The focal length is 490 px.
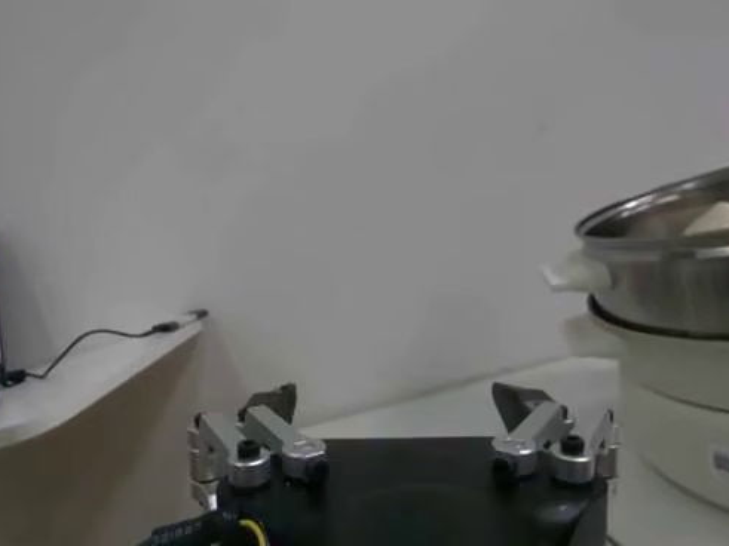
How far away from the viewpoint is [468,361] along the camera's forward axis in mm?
746

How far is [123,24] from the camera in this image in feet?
2.334

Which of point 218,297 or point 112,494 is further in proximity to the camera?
point 112,494

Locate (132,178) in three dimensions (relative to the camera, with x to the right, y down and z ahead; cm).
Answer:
(-35.3, -14.3, 74.6)

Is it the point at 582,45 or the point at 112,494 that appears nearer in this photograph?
the point at 582,45

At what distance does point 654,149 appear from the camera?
2.175 ft

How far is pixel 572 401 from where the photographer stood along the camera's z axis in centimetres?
59.8

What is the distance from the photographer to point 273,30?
27.27 inches

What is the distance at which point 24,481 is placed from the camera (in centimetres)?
84.3

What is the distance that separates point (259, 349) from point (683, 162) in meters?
0.668

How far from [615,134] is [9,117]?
89.1 centimetres

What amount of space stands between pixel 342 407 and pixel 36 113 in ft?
2.140

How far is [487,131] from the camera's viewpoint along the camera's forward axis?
685mm

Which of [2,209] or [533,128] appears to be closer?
[533,128]

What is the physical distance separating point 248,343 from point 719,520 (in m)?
0.616

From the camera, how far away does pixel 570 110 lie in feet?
2.191

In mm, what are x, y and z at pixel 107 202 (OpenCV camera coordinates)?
(-397, -109, 756)
